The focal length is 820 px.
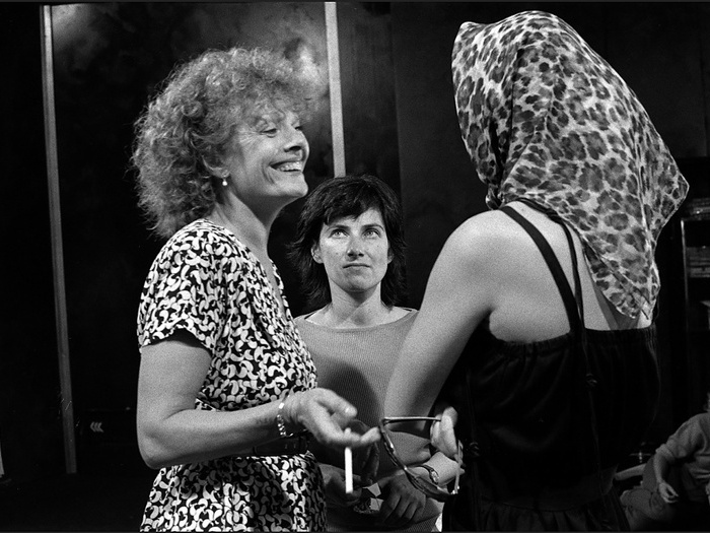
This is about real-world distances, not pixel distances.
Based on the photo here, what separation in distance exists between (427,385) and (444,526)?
25cm

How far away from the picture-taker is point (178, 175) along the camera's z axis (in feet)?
4.95

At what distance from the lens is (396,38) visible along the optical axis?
4.43 meters

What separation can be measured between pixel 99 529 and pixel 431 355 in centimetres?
302

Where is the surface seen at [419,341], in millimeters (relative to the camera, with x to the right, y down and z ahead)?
(96, 112, 1225)

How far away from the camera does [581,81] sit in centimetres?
124

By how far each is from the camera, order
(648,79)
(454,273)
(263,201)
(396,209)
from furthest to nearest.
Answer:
1. (648,79)
2. (396,209)
3. (263,201)
4. (454,273)

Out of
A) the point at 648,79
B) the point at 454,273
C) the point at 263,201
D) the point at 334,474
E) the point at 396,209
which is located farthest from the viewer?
the point at 648,79

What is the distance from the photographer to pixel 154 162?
1.54 m

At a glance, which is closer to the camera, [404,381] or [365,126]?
[404,381]

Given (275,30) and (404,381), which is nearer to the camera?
(404,381)

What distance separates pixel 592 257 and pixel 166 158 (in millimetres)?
786

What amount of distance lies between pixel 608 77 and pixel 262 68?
0.64 metres

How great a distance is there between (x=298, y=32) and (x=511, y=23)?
3.49 meters

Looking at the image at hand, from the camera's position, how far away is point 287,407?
118 centimetres

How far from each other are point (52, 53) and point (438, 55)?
7.53 feet

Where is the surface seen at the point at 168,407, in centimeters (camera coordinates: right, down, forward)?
(-27, 21, 121)

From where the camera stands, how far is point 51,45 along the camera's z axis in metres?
4.86

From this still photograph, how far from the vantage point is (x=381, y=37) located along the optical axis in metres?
4.50

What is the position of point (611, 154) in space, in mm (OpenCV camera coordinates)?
(382, -166, 1225)

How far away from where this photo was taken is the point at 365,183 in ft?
7.06

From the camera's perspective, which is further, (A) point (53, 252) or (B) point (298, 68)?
(A) point (53, 252)

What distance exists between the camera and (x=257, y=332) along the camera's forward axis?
1.34 m
